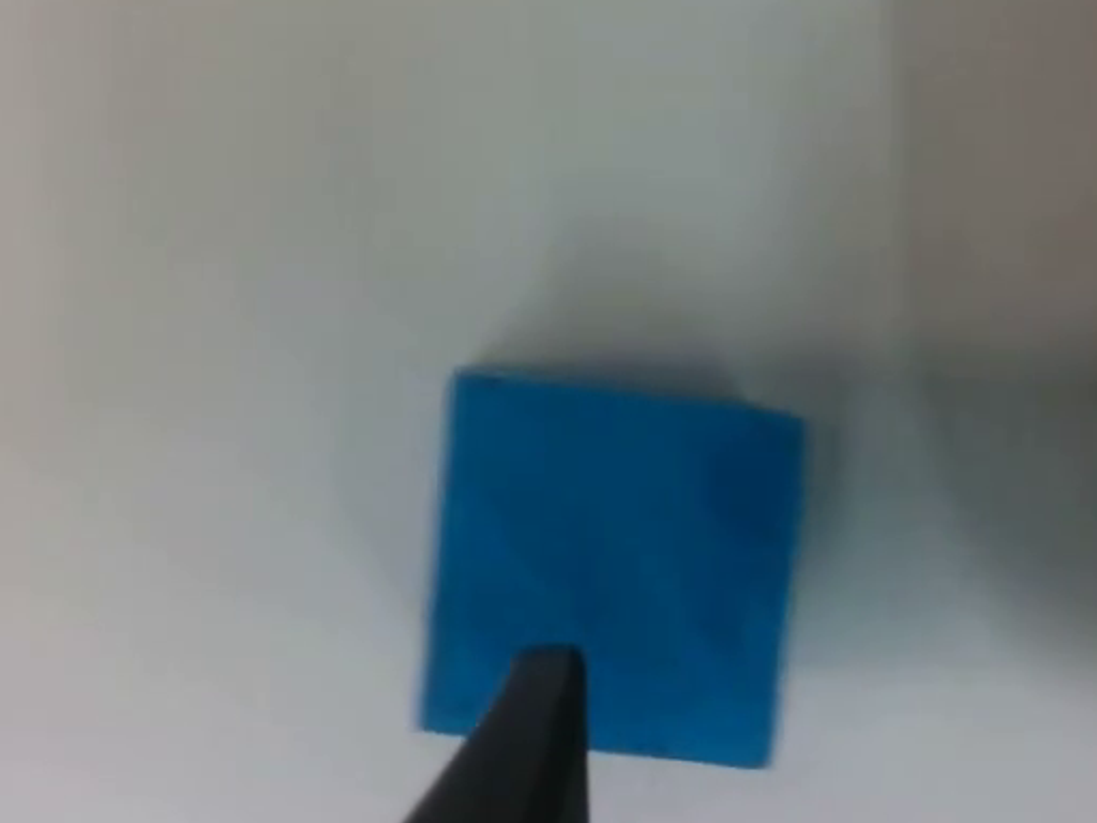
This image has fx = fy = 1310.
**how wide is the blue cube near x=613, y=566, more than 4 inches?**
No.

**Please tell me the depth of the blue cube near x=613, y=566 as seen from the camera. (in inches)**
7.1 inches.

